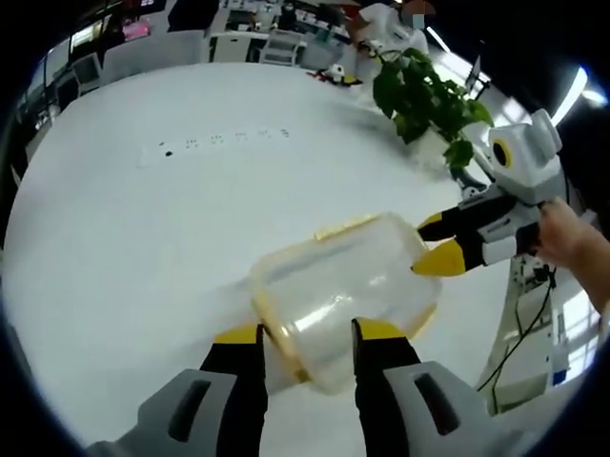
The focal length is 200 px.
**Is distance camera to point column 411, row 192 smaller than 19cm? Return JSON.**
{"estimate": false}

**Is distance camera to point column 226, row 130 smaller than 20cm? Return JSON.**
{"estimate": false}

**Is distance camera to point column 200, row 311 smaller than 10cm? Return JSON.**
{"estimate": false}

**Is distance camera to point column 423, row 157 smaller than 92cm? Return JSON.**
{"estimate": true}

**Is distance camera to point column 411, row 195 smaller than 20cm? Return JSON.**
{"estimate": false}

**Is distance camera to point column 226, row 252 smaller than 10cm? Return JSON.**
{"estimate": false}

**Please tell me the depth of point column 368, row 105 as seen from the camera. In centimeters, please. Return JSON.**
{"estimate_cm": 65.4}

